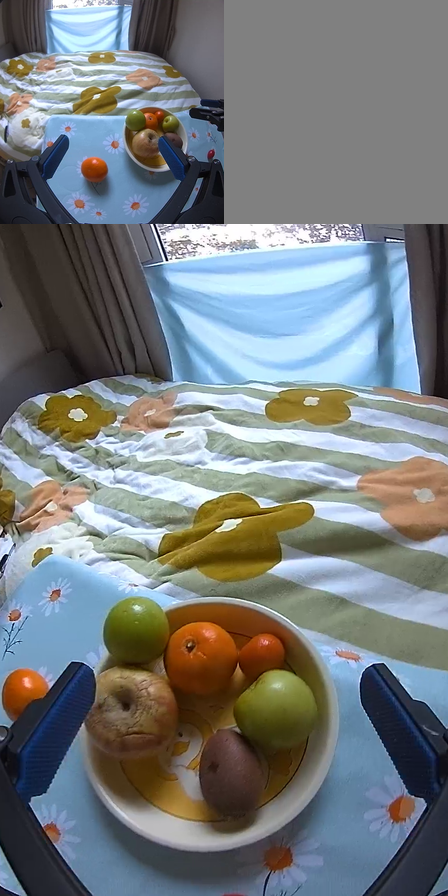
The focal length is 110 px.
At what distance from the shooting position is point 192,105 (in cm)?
59.5

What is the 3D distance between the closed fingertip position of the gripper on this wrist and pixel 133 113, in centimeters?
12.8

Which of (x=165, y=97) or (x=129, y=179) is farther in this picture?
(x=165, y=97)

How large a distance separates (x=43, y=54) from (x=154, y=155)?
145.5 cm

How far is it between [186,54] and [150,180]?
48.87 inches

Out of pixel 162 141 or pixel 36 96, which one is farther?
pixel 36 96

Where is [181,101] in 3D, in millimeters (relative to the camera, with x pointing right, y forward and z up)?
(487, 622, 63)

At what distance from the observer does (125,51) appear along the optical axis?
1.037 m

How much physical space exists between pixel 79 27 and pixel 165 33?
44.22 inches

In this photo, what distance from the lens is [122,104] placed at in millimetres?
600

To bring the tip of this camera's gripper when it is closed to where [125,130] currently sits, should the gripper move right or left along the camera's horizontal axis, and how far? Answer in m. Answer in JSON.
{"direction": "right", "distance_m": 0.032}

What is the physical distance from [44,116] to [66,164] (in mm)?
410

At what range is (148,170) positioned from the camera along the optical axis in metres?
0.235

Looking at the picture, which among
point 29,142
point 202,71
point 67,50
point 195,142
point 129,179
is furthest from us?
point 67,50

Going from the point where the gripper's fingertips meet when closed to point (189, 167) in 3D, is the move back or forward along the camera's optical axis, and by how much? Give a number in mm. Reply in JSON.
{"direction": "back", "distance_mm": 75}

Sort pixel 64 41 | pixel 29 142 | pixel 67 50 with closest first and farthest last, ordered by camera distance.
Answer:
pixel 29 142 < pixel 64 41 < pixel 67 50

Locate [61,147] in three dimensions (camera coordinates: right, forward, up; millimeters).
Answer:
(-50, 93, -36)

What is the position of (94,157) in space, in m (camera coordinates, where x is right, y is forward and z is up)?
(-0.038, 0.220, -0.102)

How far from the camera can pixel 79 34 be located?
1.056 meters

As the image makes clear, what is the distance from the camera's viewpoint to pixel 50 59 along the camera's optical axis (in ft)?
2.894

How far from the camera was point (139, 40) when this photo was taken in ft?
3.694

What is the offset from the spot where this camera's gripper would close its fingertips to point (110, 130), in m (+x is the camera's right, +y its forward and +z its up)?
(-0.009, 0.173, -0.028)

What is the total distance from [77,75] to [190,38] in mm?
1210

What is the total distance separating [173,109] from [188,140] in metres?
0.352

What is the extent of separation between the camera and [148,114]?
0.283 metres

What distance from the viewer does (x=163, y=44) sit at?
108.8cm
